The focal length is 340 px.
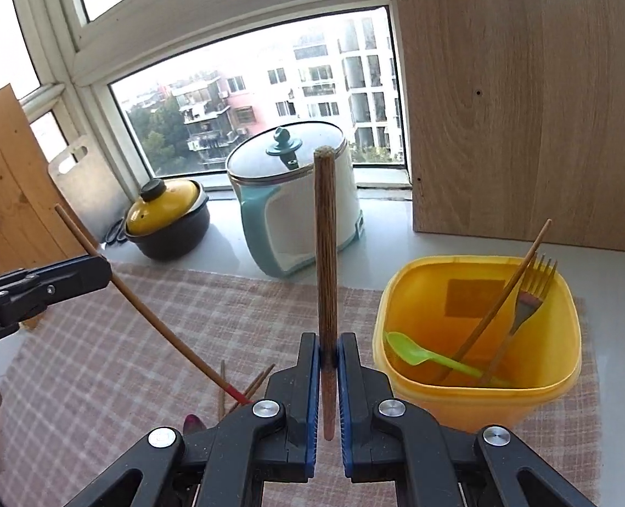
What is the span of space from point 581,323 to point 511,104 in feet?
0.900

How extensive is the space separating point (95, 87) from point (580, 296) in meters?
0.982

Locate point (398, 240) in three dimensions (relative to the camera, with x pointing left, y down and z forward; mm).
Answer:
(-124, -19, 480)

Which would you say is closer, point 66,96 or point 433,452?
point 433,452

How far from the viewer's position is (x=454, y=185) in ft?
1.372

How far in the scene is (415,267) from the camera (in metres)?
0.253

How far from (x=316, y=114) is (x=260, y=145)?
0.158m

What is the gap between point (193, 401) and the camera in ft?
1.172

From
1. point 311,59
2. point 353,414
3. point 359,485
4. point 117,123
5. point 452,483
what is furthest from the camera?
point 117,123

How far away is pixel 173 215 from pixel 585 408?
2.038 feet

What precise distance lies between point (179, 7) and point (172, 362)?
538 mm

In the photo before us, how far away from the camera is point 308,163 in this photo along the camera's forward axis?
0.390 metres

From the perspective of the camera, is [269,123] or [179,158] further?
[179,158]

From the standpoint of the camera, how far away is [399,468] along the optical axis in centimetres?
6.4

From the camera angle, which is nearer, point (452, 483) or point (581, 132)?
point (452, 483)

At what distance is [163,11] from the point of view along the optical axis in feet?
1.362

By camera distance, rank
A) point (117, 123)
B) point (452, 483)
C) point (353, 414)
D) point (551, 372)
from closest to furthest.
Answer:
point (452, 483) < point (353, 414) < point (551, 372) < point (117, 123)

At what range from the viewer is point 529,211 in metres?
0.392

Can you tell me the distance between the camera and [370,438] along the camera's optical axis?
72mm

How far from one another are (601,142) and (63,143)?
3.379 feet

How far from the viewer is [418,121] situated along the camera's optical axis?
0.388 meters

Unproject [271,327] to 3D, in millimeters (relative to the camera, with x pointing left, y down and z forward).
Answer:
(52, 92, 413)

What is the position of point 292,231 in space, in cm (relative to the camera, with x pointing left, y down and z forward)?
(2.6, -2.8, 42.7)
